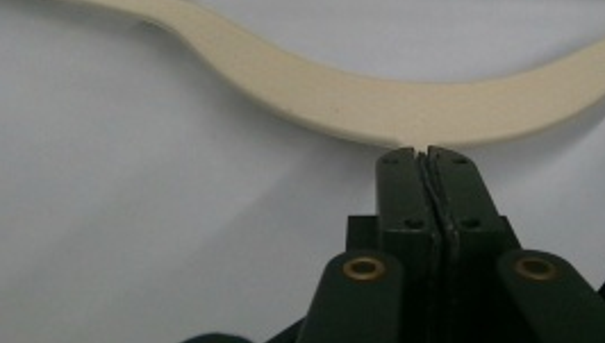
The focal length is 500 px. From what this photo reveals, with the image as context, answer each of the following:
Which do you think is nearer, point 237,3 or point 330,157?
point 330,157

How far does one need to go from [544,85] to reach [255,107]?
0.250ft

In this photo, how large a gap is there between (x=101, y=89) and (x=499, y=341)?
0.403 feet

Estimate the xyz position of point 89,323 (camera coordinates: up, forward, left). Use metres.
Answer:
(-0.036, 0.123, 0.049)

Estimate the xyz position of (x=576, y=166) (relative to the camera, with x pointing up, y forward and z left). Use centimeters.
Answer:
(0.1, 12.6, -7.5)

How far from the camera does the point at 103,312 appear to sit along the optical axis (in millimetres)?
124

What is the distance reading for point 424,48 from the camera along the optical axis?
142mm

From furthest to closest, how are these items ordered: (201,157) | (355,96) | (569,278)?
(201,157) > (355,96) > (569,278)

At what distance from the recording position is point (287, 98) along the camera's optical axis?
113 mm

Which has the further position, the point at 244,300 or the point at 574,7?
the point at 574,7

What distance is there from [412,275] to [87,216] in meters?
0.09

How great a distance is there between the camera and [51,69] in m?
0.15

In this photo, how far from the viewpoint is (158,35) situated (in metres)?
0.15

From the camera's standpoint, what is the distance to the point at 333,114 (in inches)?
4.38

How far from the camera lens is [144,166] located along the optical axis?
13.6 centimetres

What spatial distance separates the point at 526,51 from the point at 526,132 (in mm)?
43

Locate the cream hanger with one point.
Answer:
(401, 103)

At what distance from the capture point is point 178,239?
0.13m
